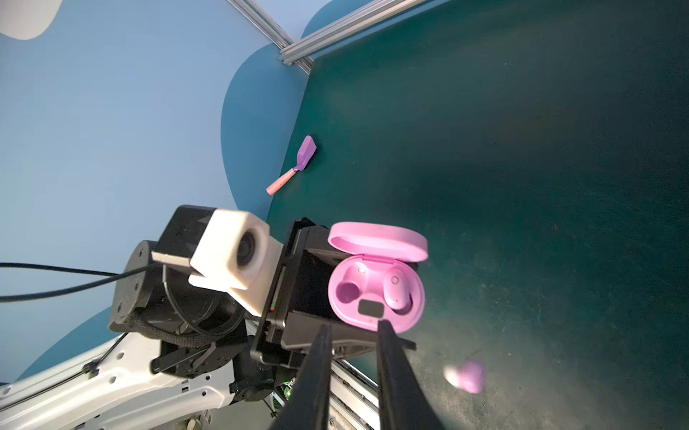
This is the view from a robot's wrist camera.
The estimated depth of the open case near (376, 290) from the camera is 142 mm.
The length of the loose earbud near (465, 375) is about 49 mm.
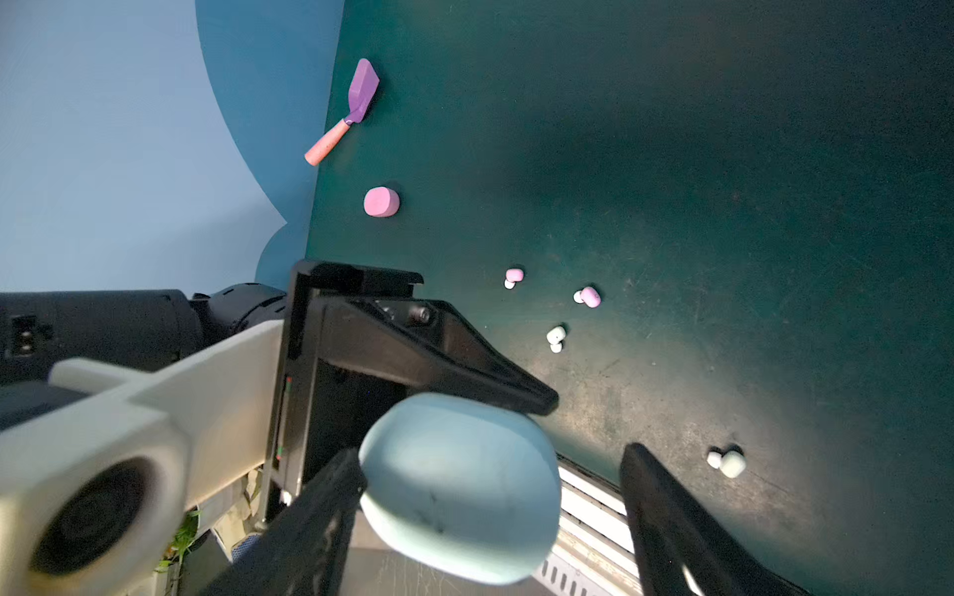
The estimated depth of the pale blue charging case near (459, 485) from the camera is 86 mm.
